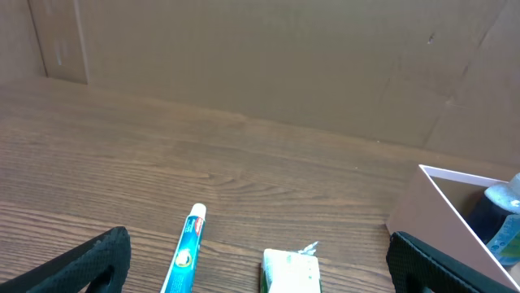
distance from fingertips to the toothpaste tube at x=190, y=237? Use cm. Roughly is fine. The gap is 20 centimetres.
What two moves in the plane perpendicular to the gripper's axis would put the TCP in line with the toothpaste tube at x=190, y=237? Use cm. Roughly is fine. It's 7 centimetres left and 13 centimetres down.
